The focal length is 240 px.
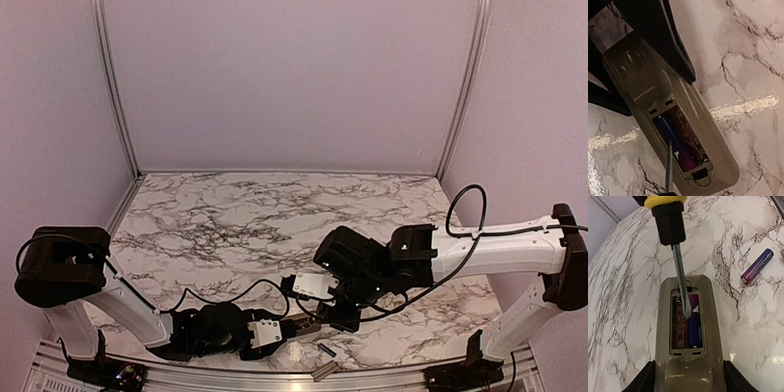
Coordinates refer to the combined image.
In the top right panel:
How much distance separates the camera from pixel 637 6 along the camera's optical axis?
106 mm

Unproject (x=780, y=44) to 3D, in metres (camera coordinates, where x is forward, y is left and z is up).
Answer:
(0.213, -0.090, 0.051)

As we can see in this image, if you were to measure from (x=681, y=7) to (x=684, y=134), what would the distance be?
11.2 cm

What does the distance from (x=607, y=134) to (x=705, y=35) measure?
0.380ft

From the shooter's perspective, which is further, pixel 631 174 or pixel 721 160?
pixel 631 174

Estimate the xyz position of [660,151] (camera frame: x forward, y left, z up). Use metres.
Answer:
(0.167, 0.018, -0.037)

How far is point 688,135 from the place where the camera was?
0.162 m

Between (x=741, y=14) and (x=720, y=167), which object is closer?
(x=720, y=167)

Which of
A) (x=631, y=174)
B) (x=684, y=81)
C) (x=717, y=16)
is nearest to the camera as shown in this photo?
(x=684, y=81)

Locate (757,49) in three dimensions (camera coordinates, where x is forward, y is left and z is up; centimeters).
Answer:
(20.8, -6.4, 4.4)

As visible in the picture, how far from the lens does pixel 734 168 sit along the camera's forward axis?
0.164m

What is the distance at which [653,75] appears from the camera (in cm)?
15.6

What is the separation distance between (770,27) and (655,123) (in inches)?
5.53

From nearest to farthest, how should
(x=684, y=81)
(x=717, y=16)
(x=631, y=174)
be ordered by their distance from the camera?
(x=684, y=81)
(x=631, y=174)
(x=717, y=16)

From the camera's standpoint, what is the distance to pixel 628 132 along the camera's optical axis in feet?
0.607

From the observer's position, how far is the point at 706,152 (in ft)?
0.525

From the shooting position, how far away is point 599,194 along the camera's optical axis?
0.579 ft

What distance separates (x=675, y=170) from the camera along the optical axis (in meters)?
0.167

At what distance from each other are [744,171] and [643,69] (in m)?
0.119

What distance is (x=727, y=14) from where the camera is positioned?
20.8cm

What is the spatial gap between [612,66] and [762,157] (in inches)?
5.65

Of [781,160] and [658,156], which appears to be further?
[781,160]

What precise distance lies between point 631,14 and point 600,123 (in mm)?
105
